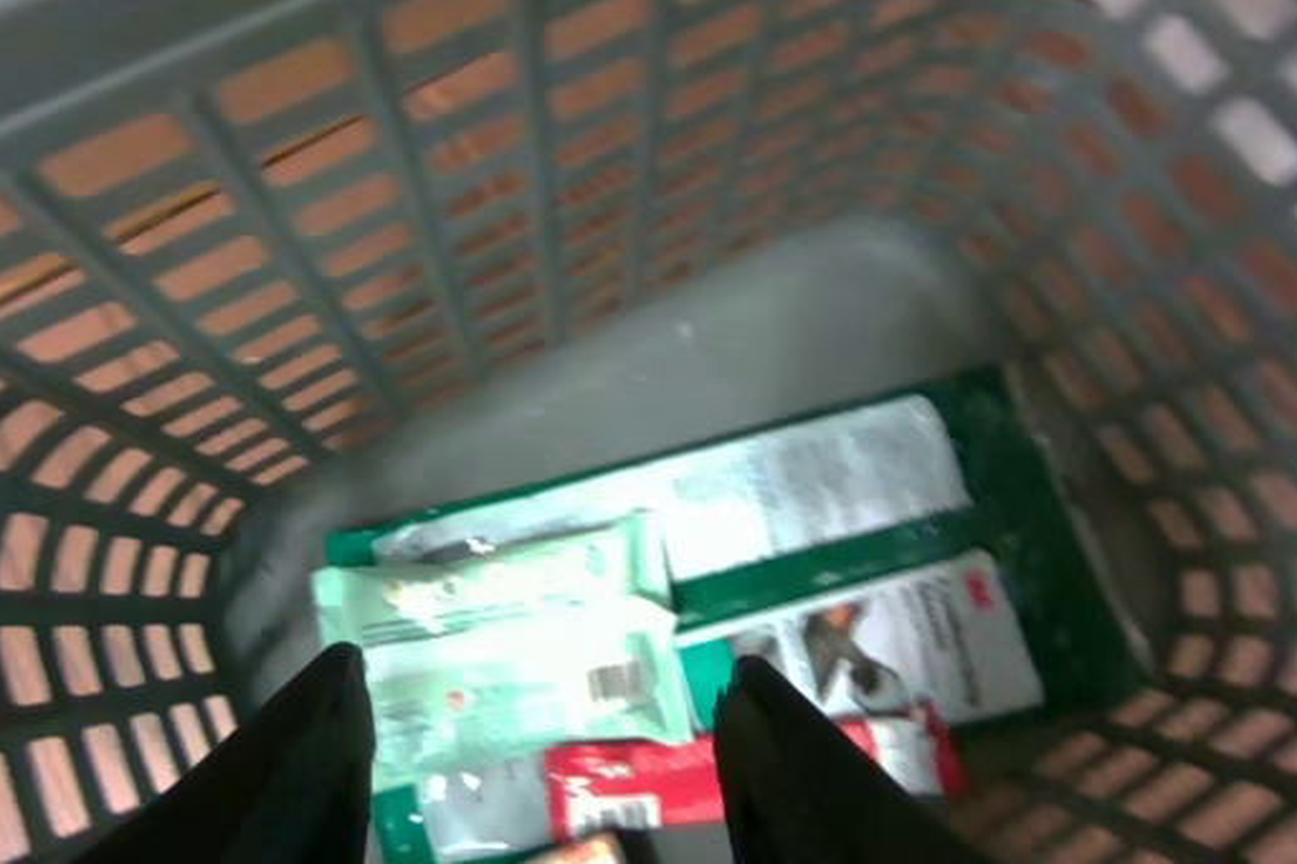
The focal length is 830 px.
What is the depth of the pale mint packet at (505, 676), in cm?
29.5
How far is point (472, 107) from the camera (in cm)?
19.8
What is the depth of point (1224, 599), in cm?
30.3
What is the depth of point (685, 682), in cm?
31.7
